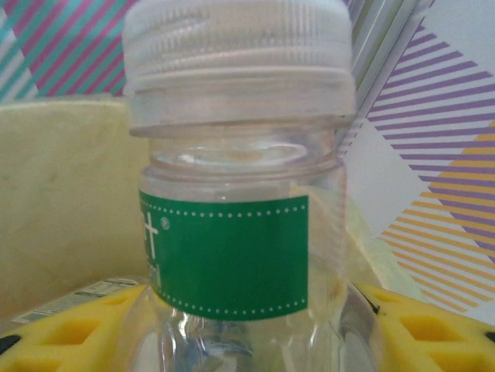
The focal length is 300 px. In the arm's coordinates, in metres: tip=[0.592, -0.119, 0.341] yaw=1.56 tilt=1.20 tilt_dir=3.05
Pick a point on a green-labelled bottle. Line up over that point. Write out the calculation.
Green-labelled bottle: pixel (232, 256)
Where the gripper would land: (248, 301)
Error right in the image ≈ -0.010 m
Error up in the image ≈ -0.006 m, after correcting for the viewing angle (in raw pixels, the point is above the landing spot)
Image right, in the arm's axes = (cos(yaw), sin(yaw)) = (cos(1.56), sin(1.56)) = (0.011, 1.000)
Image up, in the arm's axes = (-sin(yaw), cos(yaw)) = (-1.000, 0.011)
Move = error right × image right + error up × image up = -0.010 × (0.011, 1.000) + (-0.006) × (-1.000, 0.011) = (0.006, -0.010) m
Goal = tip + move = (0.592, -0.119) + (0.006, -0.010) = (0.598, -0.129) m
Length of the move = √(0.006² + (-0.010)²) = 0.012 m
Lined up before moving (within 0.02 m)? 0.012 < 0.02, so yes
